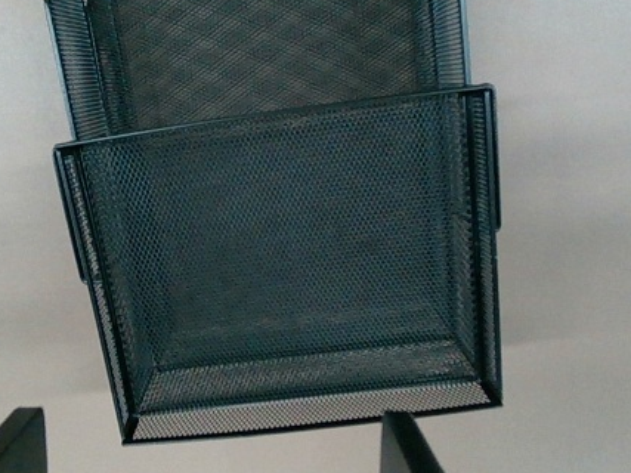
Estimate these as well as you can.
Q: Distance of the point at (569, 355) from the lens? Roughly is fine.
A: about 533 millimetres
Q: Camera-wise, the point at (99, 252) or the point at (216, 172), which is closer?
A: the point at (99, 252)
Q: From where this photo was taken, how far away is the point at (519, 463)? Roughly is fine.
A: about 559 millimetres
Q: Please identify which of the point at (423, 34) and the point at (68, 396) is nearest the camera.
A: the point at (423, 34)
Q: what is distance of the point at (512, 0) to the camera
Roughly is fine.
A: about 453 millimetres
